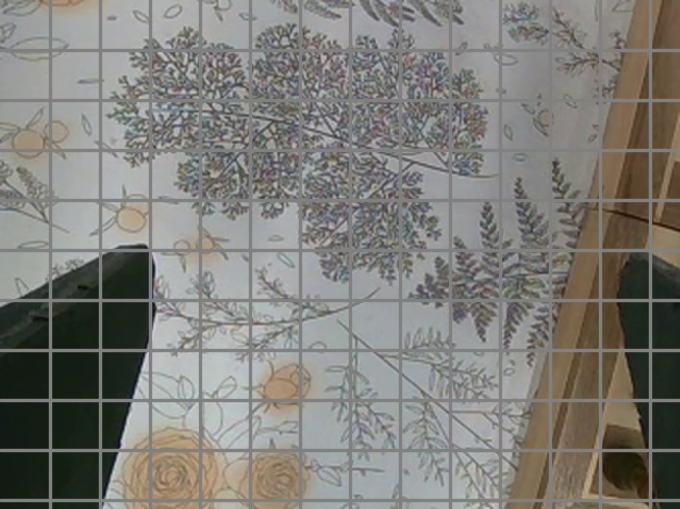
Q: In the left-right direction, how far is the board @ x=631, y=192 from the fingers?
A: 4.1 in right.
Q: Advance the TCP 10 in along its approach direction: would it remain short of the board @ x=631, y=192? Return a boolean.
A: false
